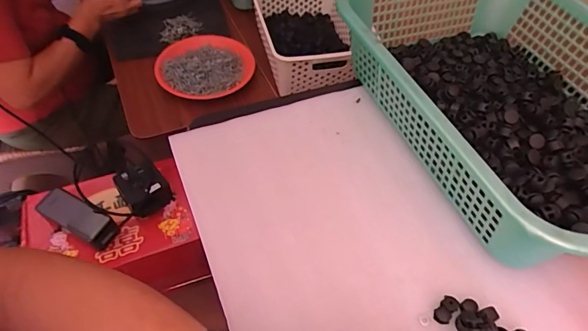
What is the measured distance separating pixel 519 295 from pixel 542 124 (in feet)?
0.692

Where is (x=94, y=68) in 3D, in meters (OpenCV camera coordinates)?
(-0.442, -0.216, 0.943)

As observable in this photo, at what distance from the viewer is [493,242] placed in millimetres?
385

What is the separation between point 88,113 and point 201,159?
67.0 centimetres

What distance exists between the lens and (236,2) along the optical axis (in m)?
1.064

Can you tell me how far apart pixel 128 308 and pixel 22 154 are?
3.033 ft

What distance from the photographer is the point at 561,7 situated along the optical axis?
0.546 m

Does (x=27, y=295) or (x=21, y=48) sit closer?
(x=27, y=295)

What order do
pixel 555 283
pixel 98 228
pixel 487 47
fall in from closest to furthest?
pixel 555 283 → pixel 487 47 → pixel 98 228

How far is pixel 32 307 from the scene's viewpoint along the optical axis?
0.313 metres

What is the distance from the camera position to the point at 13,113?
2.943 feet

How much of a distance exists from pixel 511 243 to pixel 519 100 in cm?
21.8

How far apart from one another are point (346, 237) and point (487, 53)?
1.148ft

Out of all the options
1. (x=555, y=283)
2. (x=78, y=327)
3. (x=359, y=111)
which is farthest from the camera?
(x=359, y=111)

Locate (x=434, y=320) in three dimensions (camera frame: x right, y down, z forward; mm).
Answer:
(120, 132, 362)

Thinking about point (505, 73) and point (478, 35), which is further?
point (478, 35)

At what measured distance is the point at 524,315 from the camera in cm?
36.0

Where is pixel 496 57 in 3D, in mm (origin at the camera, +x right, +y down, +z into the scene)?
(274, -146, 575)

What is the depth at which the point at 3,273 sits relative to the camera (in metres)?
0.324

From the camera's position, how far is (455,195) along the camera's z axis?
0.414 metres

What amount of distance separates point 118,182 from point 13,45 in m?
0.345

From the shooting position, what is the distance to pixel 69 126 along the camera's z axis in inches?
39.58

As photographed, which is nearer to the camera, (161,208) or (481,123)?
(481,123)
